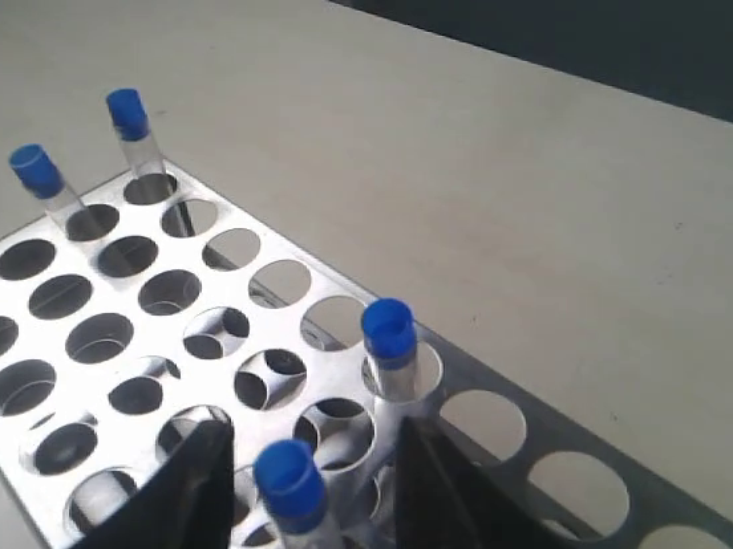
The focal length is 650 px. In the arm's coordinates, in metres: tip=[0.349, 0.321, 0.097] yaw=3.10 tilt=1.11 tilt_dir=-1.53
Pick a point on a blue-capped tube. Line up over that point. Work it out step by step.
Blue-capped tube: at (388, 324)
Spot straight below the gripper: (317, 467)
Error right in the picture ≈ 0.016 m
Error up in the picture ≈ 0.036 m
Picture right, in the arm's axes = (cos(yaw), sin(yaw)) = (cos(3.10), sin(3.10)) = (-0.999, 0.042)
Picture up, in the arm's axes = (-sin(yaw), cos(yaw)) = (-0.042, -0.999)
Move = error right × picture right + error up × picture up = 0.016 × (-0.999, 0.042) + 0.036 × (-0.042, -0.999) = (-0.017, -0.035) m
Goal = tip + move = (0.349, 0.321) + (-0.017, -0.035) = (0.332, 0.286) m
Length of the move = √((-0.017)² + (-0.035)²) = 0.039 m
Lined up before the move (within 0.02 m)? 0.039 ≥ 0.02, so no
